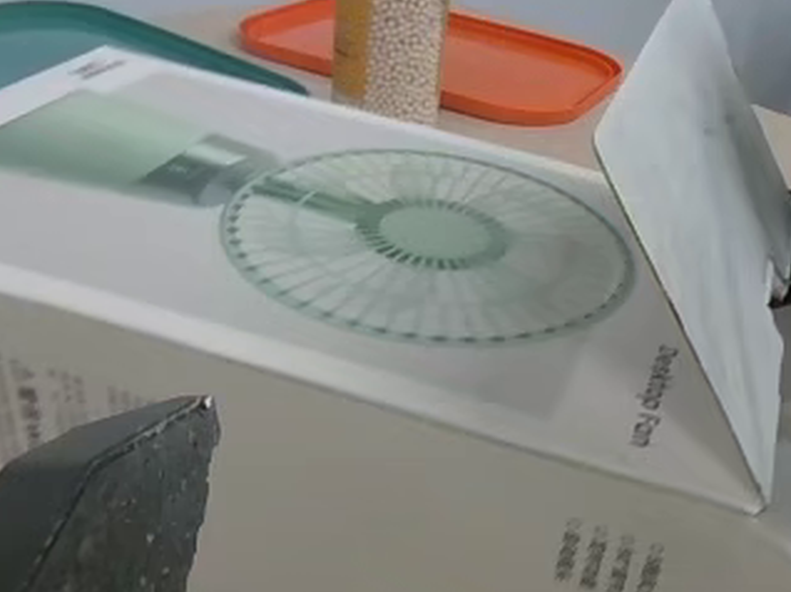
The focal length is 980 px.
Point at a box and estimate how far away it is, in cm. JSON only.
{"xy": [496, 468], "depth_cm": 19.6}
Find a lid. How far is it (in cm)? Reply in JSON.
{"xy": [508, 75], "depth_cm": 65.1}
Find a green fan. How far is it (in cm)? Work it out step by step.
Position in the image: (441, 249)
Endpoints: (221, 228), (632, 266)
Span in pixels = sqrt((632 - 221)**2 + (266 - 228)**2) = 413 px
Actual span ~ 10.4 cm
Distance from the camera = focal length * actual span / span in pixels = 980 * 10.4 / 413 = 24.7 cm
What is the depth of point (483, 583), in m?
0.21
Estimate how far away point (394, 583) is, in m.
0.22
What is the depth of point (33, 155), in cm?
26.2
